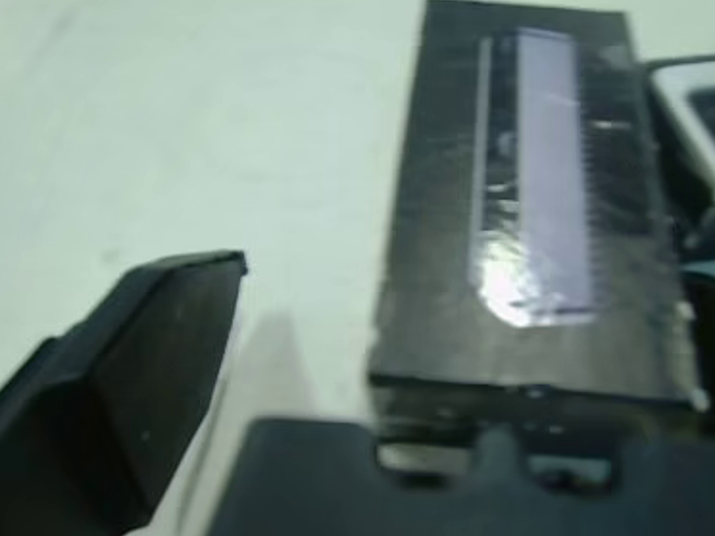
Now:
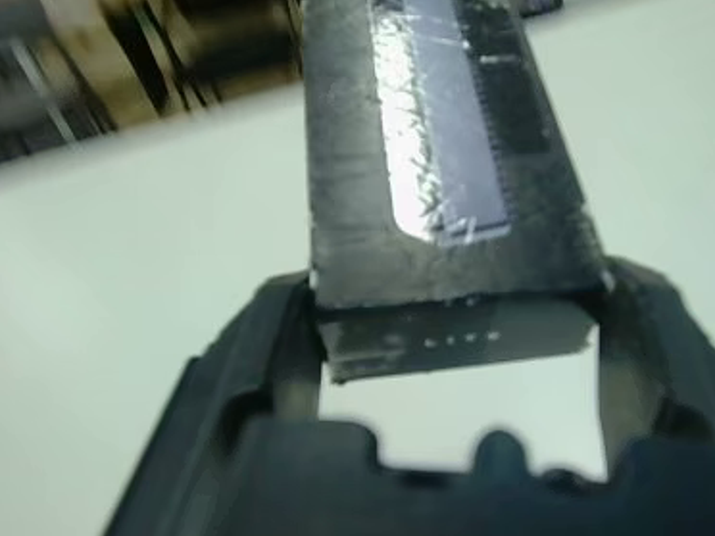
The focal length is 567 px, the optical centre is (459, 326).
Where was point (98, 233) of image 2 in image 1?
out of view
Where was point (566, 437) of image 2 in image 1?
[366, 103]
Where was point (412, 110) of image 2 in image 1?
moved
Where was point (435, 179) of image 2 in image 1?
moved
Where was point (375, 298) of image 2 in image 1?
moved
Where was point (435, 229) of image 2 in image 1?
moved
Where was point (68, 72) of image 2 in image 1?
out of view
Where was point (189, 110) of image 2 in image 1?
out of view
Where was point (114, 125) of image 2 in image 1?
out of view
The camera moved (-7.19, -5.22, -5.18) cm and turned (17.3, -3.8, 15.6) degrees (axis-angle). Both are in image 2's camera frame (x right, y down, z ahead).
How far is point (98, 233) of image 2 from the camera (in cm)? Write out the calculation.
Same point in image 1: out of view, so can't triangulate
Estimated depth ≈ 46.5 cm
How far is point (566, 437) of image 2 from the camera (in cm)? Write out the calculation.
Same point in image 1: (366, 103)
Lens distortion: small
Without the rotation = (366, 103) rotated by (-17.3, 3.8, -15.6) degrees = (378, 309)
Parallax in x = 378 − 566 = -188 px
Pixels from centre = 378 − 459 = -81 px
Depth = (focal length × move right − pixels from centre × move ahead) ÷ parallax = (567 × (-7.19) − (-81) × (-5.18)) ÷ (-188) = (-4076.73 − 419.58) ÷ (-188) = -4496.31 ÷ (-188) = 23.9 cm
